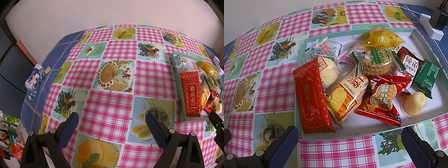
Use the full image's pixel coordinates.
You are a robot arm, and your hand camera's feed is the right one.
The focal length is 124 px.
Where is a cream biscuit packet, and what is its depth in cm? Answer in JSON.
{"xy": [346, 99], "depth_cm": 18.0}
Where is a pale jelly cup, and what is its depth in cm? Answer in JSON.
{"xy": [414, 103], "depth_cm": 17.7}
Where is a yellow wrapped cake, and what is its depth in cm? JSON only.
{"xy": [382, 39], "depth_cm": 20.3}
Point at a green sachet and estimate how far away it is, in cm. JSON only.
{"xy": [426, 75], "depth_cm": 20.2}
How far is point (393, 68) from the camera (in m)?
0.18
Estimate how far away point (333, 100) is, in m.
0.18
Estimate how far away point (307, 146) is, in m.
0.19
